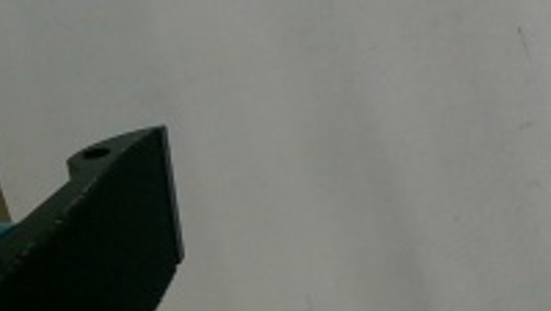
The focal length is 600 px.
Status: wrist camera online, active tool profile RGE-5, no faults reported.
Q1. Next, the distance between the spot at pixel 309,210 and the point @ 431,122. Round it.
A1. 7 cm

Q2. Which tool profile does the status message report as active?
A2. RGE-5

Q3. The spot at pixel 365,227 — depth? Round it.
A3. 27 cm

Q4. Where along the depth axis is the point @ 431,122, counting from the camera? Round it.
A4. 27 cm

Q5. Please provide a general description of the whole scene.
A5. A dark, angular part, most likely a finger of the gripper, extends into view from the lower left. Behind it is a plain, pale surface that fills most of the frame. Small portions of something blue and something brownish are just visible at the left edge.

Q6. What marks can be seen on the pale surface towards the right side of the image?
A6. A few faint, dark scuff marks

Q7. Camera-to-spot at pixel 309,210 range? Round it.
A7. 27 cm

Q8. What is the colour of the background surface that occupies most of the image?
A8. The background surface is light grey.

